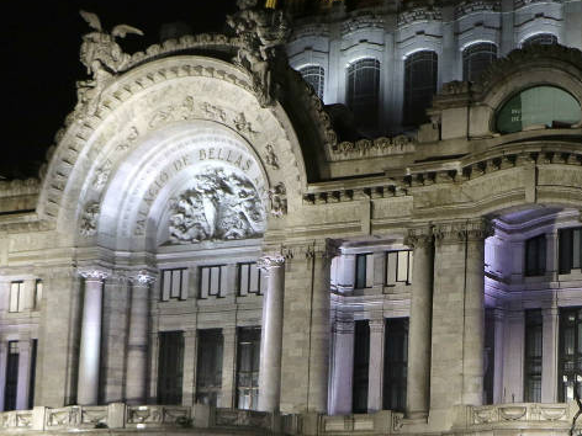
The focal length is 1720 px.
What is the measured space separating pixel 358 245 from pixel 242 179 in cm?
640

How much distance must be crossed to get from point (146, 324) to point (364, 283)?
9.06 meters

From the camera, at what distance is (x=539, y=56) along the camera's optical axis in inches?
2181

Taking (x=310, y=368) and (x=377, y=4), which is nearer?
(x=310, y=368)

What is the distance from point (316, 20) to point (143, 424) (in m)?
22.2

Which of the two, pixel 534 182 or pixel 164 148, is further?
pixel 164 148

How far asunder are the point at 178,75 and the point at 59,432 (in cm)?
1383

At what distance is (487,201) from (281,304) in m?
8.94

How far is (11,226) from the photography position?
65719mm

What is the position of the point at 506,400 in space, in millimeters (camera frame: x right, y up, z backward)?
(7267, -6179, -57643)

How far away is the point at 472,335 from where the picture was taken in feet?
177

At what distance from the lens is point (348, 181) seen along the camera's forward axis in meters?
58.4

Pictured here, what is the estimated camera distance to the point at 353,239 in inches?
2314

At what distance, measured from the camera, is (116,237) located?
65.0 meters

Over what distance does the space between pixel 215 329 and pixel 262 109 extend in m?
9.07

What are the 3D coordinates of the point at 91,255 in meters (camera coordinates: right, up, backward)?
(-7.39, -1.40, -63.93)

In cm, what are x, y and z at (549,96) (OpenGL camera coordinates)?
(841, 395, -5596)

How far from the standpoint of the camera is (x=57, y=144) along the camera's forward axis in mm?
64497

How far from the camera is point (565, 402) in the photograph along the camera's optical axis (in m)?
53.4

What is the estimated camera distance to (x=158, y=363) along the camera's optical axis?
6534 cm
